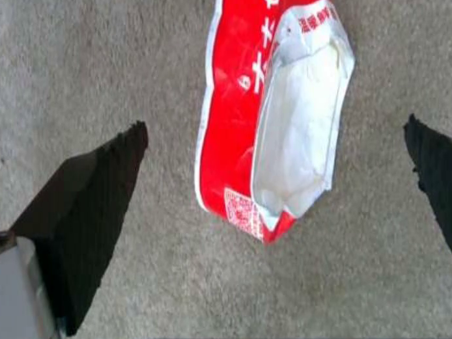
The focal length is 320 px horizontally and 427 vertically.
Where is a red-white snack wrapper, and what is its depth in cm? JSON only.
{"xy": [281, 60], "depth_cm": 16.4}
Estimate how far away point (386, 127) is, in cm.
21.1
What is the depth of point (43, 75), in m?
0.350
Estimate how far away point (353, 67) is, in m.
0.216
